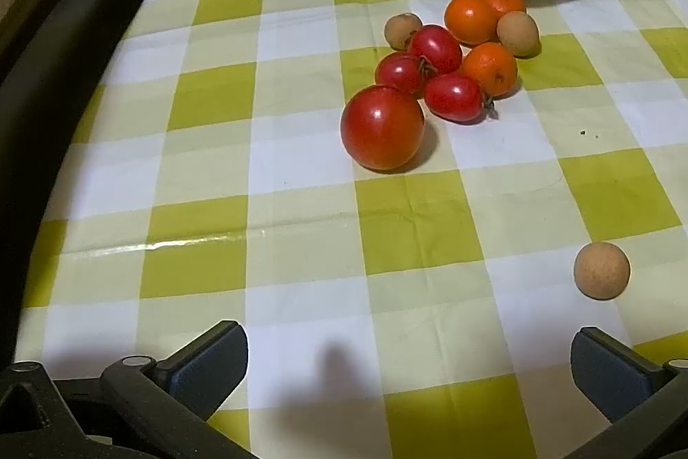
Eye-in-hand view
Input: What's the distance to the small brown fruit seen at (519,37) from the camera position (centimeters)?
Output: Looks like 31.1 centimeters.
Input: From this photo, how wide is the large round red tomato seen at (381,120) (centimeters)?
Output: Looks like 4.0 centimeters.
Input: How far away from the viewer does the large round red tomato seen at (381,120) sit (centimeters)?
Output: Roughly 24.3 centimeters from the viewpoint.
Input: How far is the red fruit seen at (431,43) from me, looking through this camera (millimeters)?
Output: 295 millimeters from the camera.
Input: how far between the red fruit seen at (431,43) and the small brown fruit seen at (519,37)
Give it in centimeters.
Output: Estimated: 6.0 centimeters.
